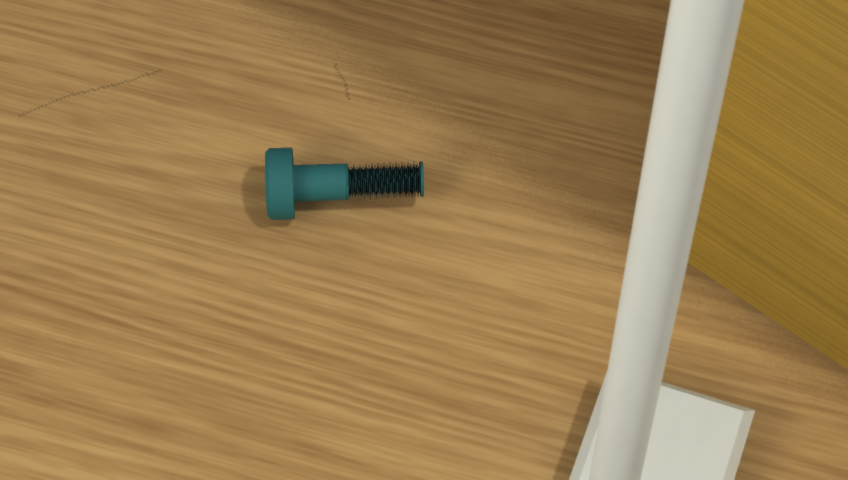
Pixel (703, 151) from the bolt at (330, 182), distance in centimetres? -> 23.5
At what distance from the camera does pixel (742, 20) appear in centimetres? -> 39.0
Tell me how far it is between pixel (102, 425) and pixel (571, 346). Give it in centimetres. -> 9.6
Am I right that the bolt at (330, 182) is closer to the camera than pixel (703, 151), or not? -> No.
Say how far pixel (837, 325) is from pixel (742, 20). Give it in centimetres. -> 7.8
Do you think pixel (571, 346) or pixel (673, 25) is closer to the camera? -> pixel (673, 25)
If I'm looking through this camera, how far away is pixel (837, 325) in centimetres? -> 43.7
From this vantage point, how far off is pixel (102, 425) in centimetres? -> 43.8
